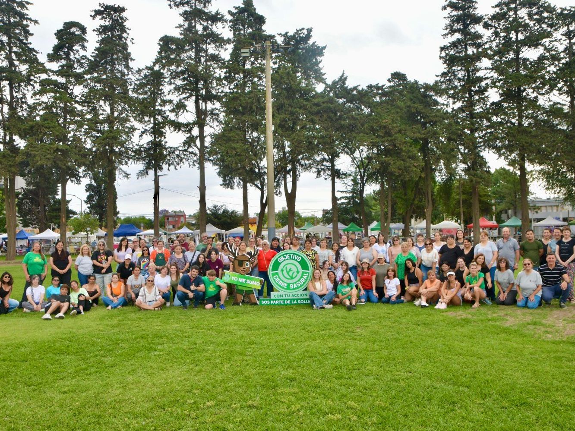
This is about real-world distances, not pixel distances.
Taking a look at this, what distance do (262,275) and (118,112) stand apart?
24.6 meters

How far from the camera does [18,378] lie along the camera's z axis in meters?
5.54

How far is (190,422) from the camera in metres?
4.27

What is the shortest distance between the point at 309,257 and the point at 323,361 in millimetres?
4807

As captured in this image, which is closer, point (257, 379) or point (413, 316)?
point (257, 379)

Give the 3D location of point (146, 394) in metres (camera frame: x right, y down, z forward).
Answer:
(-1.60, 2.04, 4.91)

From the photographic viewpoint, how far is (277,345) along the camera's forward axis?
655 centimetres

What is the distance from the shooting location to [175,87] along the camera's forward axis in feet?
102

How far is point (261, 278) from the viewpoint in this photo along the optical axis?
33.8ft

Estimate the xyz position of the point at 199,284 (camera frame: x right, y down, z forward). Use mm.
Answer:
(-2064, 1607, 10097)

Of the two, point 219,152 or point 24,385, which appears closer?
point 24,385

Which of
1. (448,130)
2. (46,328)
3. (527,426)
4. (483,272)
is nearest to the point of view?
(527,426)

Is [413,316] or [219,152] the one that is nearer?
[413,316]

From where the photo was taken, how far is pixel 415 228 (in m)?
51.8

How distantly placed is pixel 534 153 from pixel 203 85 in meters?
22.3

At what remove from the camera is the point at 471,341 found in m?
6.56

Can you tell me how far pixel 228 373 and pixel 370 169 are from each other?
3118cm

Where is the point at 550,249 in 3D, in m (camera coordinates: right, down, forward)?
(5.87, 0.75, 9.47)

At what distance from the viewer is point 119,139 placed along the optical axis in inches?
1182

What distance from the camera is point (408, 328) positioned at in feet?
24.3

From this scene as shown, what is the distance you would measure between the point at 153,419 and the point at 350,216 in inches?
2251

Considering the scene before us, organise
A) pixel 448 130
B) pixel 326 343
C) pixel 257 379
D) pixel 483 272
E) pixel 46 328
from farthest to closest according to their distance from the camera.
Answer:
pixel 448 130 > pixel 483 272 > pixel 46 328 > pixel 326 343 > pixel 257 379

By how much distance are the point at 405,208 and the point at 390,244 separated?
106 feet
